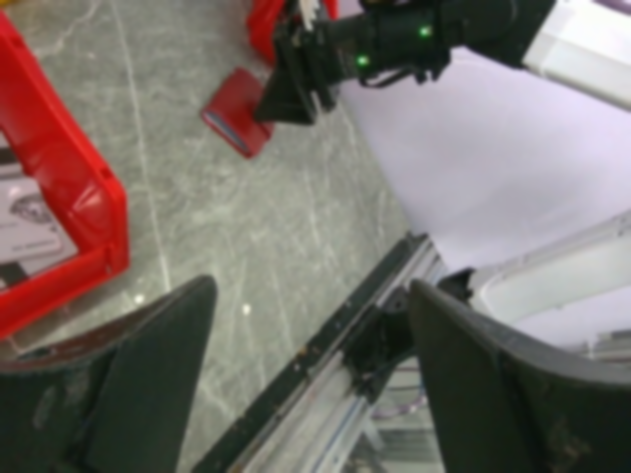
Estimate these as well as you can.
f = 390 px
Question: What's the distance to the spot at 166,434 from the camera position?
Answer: 10.1 cm

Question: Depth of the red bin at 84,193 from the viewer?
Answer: 25.0 cm

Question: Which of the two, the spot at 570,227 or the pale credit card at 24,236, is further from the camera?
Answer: the spot at 570,227

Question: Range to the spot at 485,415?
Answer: 8.1 cm

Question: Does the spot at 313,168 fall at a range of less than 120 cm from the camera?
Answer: yes

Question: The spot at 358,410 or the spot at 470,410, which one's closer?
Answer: the spot at 470,410

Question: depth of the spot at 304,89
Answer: 38.2 cm

